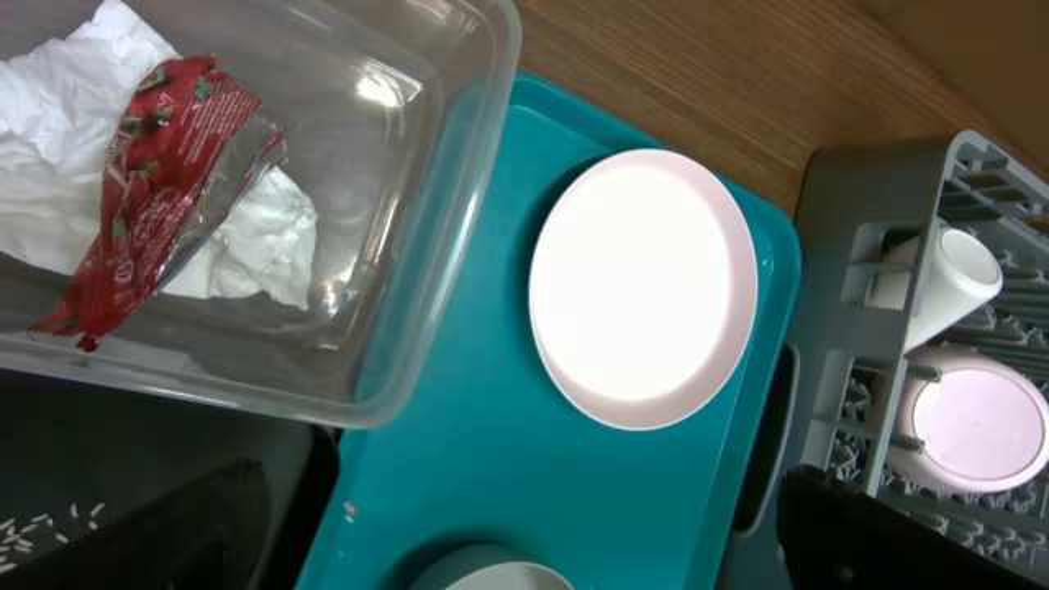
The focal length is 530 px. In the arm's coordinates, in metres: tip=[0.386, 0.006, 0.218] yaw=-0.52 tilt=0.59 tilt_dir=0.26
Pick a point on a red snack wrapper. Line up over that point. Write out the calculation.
Red snack wrapper: at (194, 146)
Spot straight below the gripper: (387, 364)
Gap right in the image: about -0.069 m
Gap up in the image: about 0.086 m
Image right, in the arm's axes = (cos(yaw), sin(yaw)) = (cos(-0.52), sin(-0.52)) = (0.868, -0.497)
Image up, in the arm's axes = (-sin(yaw), cos(yaw)) = (0.497, 0.868)
Move = gap right * image right + gap up * image up = -0.069 * (0.868, -0.497) + 0.086 * (0.497, 0.868) = (-0.017, 0.109) m
New position = tip + move = (0.386, 0.006) + (-0.017, 0.109) = (0.369, 0.115) m
Distance to move = sqrt((-0.017)^2 + 0.109^2) = 0.110 m
Lined up already (within 0.02 m)? 0.110 >= 0.02, so no
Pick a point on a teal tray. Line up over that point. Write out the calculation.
Teal tray: at (489, 467)
Spot straight below the gripper: (387, 364)
Gap right in the image: about 0.083 m
Gap up in the image: about -0.090 m
Image right, in the arm's axes = (cos(yaw), sin(yaw)) = (cos(-0.52), sin(-0.52)) = (0.868, -0.497)
Image up, in the arm's axes = (-sin(yaw), cos(yaw)) = (0.497, 0.868)
Move = gap right * image right + gap up * image up = 0.083 * (0.868, -0.497) + (-0.090) * (0.497, 0.868) = (0.027, -0.119) m
New position = tip + move = (0.386, 0.006) + (0.027, -0.119) = (0.413, -0.113) m
Distance to move = sqrt(0.027^2 + (-0.119)^2) = 0.122 m
Lined up already (within 0.02 m)? 0.122 >= 0.02, so no
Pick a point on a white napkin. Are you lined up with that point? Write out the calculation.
White napkin: at (68, 82)
Spot straight below the gripper: (387, 364)
Gap right in the image: about -0.116 m
Gap up in the image: about 0.112 m
Image right, in the arm's axes = (cos(yaw), sin(yaw)) = (cos(-0.52), sin(-0.52)) = (0.868, -0.497)
Image up, in the arm's axes = (-sin(yaw), cos(yaw)) = (0.497, 0.868)
Move = gap right * image right + gap up * image up = -0.116 * (0.868, -0.497) + 0.112 * (0.497, 0.868) = (-0.045, 0.155) m
New position = tip + move = (0.386, 0.006) + (-0.045, 0.155) = (0.341, 0.161) m
Distance to move = sqrt((-0.045)^2 + 0.155^2) = 0.161 m
Lined up (within 0.02 m)? 0.161 >= 0.02, so no
